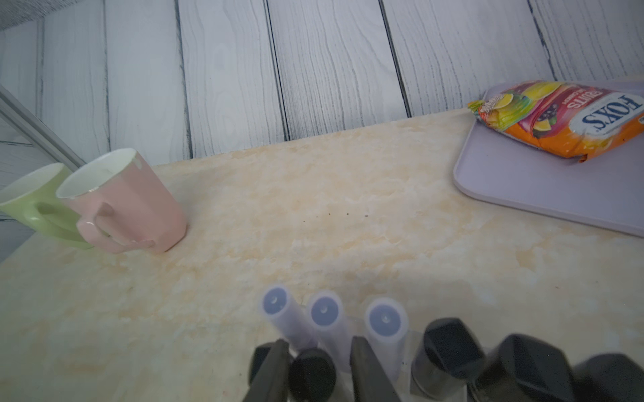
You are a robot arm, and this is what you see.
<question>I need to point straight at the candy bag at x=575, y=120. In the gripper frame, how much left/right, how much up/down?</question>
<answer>It's 10.5 inches right and 2.6 inches up.</answer>
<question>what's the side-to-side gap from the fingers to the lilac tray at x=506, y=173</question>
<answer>8.0 inches right or so.</answer>
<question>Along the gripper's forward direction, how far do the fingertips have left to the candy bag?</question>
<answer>Estimated 7.5 inches.</answer>
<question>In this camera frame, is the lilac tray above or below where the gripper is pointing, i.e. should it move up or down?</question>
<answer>Move the hand up.</answer>
